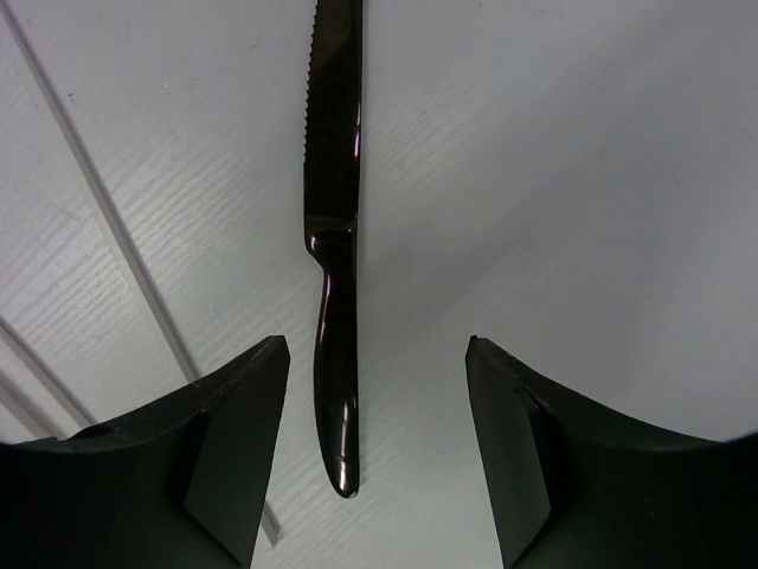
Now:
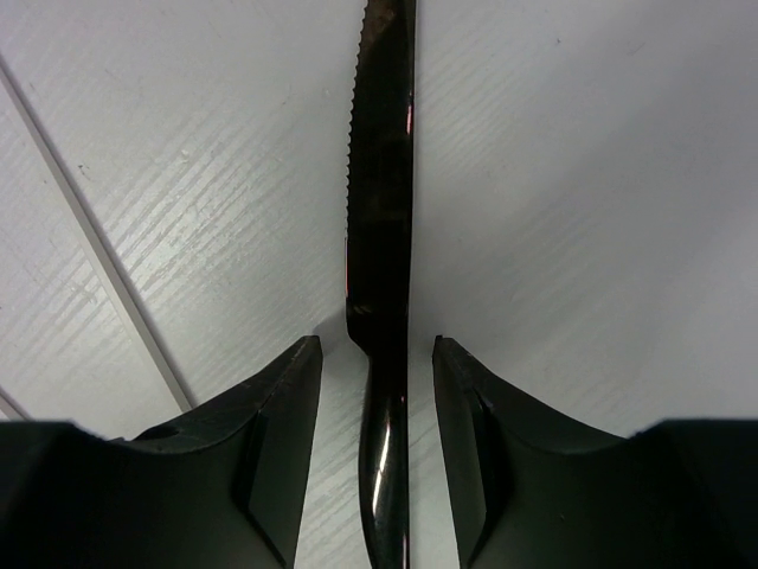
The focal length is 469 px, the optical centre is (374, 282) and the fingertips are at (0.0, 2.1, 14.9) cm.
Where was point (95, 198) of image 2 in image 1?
[85, 126]
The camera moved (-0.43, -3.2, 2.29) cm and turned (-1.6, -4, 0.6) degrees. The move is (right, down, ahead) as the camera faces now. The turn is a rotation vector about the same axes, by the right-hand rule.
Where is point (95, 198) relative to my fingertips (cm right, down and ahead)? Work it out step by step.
Same point in image 1: (85, 126)
Lens distortion: small
Corrected for the turn = (85, 126) rotated by (1.6, 4, -0.6) degrees = (124, 121)
Parallax in y = 121 - 198 = -77 px
Pixels from centre = 121 - 282 = -161 px
Depth = (focal length * move down - pixels from centre * move ahead) / parallax = (469 * (-3.2) - (-161) * 2.29) / (-77) = (-1500.8 - (-368.69)) / (-77) = -1132.11 / (-77) = 14.7 cm
Right of the camera ≈ -8.9 cm
Down from the camera ≈ -2.7 cm
Offset = (right, down, depth) - fingertips = (-8.9, -2.7, 14.7) - (0.0, 2.1, 14.9) = (-8.9, -4.8, -0.2) cm
Between the fingers? no
